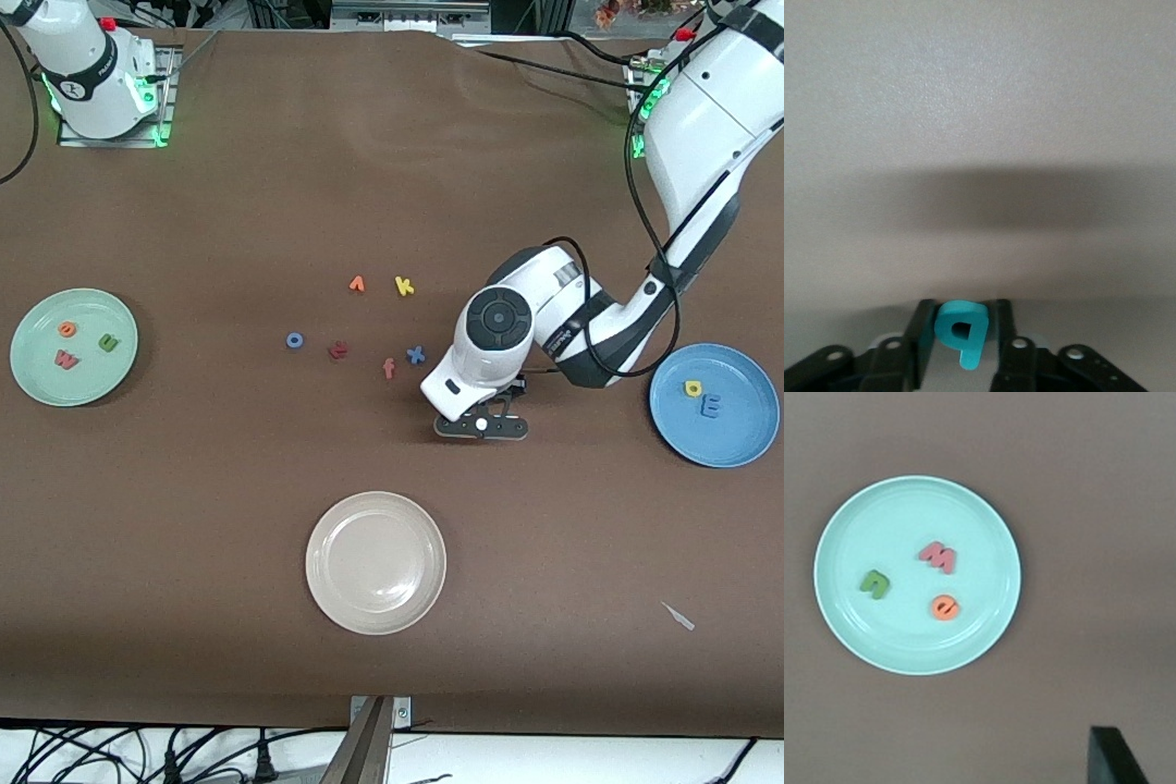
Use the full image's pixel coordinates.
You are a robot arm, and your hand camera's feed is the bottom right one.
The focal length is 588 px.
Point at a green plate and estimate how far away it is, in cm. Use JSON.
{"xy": [836, 598], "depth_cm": 58.0}
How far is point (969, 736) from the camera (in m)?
0.615
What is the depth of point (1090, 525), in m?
0.574
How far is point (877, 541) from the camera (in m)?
0.577
